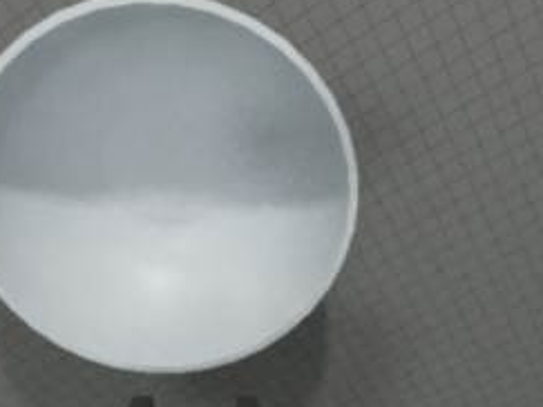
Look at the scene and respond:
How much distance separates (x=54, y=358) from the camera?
0.30 meters

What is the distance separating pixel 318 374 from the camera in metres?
0.32

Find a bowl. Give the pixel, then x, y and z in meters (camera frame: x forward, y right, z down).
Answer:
(157, 182), at (0.270, -0.052, -0.009)

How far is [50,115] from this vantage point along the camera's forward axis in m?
0.24

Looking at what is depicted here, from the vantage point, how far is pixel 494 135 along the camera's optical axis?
28.3 centimetres

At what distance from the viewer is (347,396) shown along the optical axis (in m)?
0.33

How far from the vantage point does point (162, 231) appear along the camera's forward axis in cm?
27.8

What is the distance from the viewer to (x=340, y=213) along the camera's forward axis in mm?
233

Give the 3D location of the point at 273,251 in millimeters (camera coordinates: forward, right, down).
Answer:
(267, 1, 22)

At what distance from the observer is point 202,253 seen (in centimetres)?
27.9
